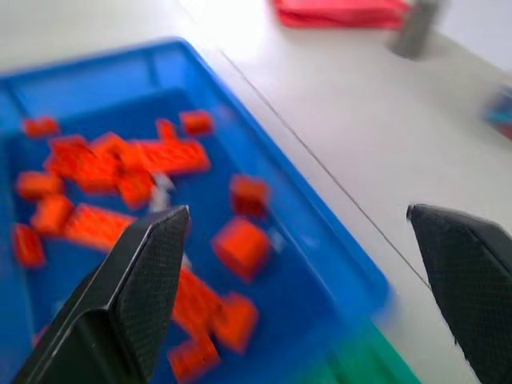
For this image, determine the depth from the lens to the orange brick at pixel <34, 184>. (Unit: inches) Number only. 11
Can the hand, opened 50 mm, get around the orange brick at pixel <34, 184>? yep
